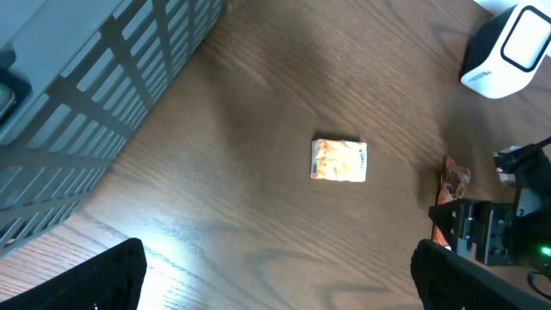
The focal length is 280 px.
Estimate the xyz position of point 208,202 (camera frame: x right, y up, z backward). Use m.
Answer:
(-0.088, -0.060, -0.357)

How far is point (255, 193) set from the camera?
37.2cm

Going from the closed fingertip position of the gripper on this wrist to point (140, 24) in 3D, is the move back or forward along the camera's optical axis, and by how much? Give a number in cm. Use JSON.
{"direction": "forward", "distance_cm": 7.3}

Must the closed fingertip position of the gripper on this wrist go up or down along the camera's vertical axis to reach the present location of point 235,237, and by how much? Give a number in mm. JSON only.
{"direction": "down", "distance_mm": 72}

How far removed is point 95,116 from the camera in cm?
19.7

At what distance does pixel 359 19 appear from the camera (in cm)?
43.7

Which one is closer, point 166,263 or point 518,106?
point 166,263

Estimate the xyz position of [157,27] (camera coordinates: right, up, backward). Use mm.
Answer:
(-84, 90, -194)

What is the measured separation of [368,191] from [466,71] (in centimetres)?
26.8

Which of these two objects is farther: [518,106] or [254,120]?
[518,106]

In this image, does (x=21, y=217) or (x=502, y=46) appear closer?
(x=21, y=217)

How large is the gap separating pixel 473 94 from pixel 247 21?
1.311 feet

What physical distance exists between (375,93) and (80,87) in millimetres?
387

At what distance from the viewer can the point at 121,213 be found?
0.331 meters

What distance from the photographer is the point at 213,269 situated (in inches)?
13.81

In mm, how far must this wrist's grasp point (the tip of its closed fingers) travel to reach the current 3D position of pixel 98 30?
133

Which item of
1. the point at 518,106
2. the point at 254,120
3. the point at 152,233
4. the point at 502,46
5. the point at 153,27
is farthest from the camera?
the point at 518,106

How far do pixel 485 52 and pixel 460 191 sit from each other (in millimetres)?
222

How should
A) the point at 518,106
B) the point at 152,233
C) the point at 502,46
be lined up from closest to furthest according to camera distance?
the point at 152,233, the point at 502,46, the point at 518,106

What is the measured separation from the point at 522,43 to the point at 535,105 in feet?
0.539

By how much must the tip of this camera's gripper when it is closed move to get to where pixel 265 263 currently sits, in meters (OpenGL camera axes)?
(-0.015, -0.109, -0.272)

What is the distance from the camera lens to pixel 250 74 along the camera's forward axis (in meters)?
0.386

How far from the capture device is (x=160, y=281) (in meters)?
0.335

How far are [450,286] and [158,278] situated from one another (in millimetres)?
341

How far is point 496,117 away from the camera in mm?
488

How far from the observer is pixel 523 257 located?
0.927 ft

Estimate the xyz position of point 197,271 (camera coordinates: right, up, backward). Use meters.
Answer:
(-0.099, -0.144, -0.346)
